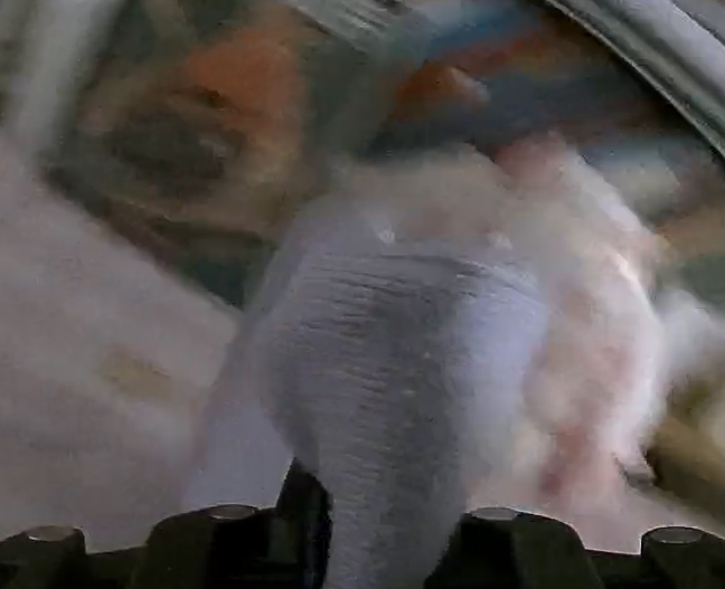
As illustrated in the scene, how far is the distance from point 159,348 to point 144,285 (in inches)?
2.14

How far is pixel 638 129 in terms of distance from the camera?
0.555m

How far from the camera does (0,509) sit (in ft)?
0.961

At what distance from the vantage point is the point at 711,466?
0.583 meters

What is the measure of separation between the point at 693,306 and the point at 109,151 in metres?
0.420

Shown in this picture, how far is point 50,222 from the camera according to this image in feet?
1.537

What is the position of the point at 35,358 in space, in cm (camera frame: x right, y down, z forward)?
(-15.4, 3.1, 37.3)

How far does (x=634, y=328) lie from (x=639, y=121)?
0.171 metres

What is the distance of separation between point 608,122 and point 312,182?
22.6 centimetres

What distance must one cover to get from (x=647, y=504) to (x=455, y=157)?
0.907ft

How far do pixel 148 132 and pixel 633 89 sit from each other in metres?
0.327

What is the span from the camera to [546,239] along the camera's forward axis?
450 mm

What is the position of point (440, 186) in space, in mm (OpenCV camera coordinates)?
(45, -63, 485)

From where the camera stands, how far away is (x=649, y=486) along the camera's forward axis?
58.7 centimetres

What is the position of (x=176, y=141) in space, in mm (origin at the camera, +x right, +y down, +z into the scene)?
(-110, -90, 478)

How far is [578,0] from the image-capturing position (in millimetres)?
496

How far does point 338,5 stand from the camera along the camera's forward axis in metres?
0.453

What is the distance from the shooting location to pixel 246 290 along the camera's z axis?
0.478 m

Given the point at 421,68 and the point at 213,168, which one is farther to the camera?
the point at 421,68

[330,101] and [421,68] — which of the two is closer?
[330,101]
